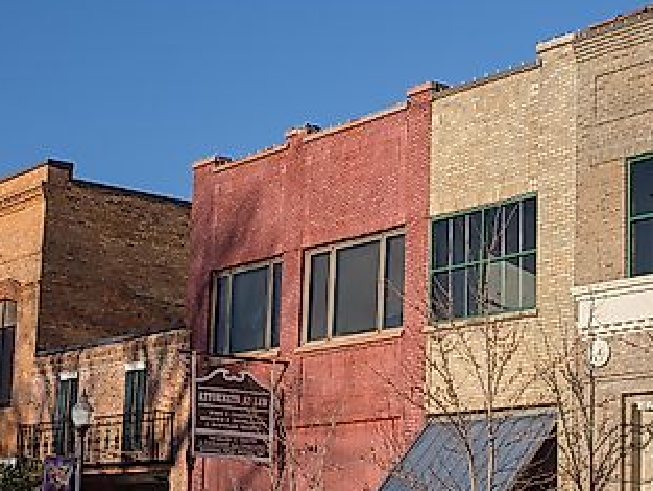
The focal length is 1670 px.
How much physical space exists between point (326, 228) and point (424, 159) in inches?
113

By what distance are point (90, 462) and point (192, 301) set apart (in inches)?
172

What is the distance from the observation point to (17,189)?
40.6 metres

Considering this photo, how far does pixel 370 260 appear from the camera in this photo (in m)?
29.7

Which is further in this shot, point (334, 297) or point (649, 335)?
point (334, 297)

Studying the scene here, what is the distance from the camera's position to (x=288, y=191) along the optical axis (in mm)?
31787

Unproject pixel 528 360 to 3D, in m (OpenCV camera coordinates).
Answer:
(3.12, 1.77, 25.68)

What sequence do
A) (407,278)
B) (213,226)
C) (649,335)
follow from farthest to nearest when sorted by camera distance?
(213,226)
(407,278)
(649,335)

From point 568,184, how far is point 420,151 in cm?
381

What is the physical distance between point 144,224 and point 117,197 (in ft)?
3.71

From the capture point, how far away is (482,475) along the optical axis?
81.3 ft

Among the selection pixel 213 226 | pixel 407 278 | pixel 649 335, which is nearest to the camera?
pixel 649 335

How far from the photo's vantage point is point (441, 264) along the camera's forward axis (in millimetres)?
27920

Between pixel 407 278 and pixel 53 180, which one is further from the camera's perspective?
pixel 53 180

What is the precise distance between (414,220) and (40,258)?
1344cm

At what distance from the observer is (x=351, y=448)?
29.1 meters

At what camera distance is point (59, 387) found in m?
37.9

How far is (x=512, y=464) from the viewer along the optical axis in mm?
24429

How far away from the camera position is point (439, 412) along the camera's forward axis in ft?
88.5

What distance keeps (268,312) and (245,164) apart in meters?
3.14

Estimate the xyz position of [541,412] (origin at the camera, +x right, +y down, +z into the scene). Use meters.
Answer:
(3.25, 2.52, 25.13)

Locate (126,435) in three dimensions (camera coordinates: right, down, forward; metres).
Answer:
(-4.20, 3.98, 34.97)

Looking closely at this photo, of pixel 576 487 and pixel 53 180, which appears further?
pixel 53 180
